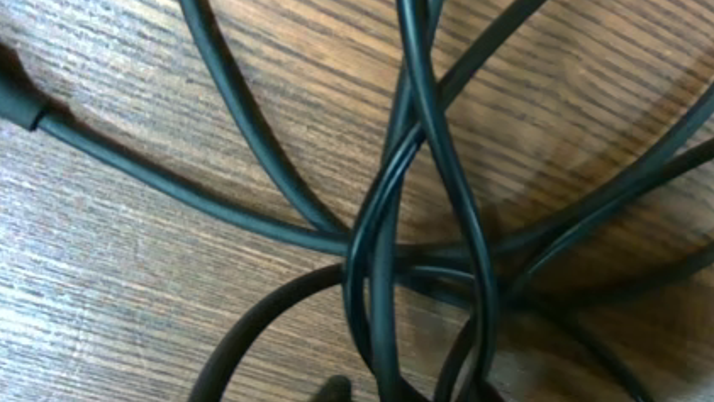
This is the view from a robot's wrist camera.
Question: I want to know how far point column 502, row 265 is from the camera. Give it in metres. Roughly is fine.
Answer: It's roughly 0.12 metres from the lens.

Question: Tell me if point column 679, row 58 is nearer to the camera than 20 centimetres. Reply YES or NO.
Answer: YES.

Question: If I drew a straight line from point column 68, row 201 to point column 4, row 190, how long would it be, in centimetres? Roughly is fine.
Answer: Around 1 centimetre, point to point.

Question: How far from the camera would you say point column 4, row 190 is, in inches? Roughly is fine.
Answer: About 4 inches from the camera.

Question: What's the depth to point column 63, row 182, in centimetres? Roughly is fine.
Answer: Looks like 11 centimetres.

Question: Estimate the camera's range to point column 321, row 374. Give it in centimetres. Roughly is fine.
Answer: The depth is 12 centimetres.

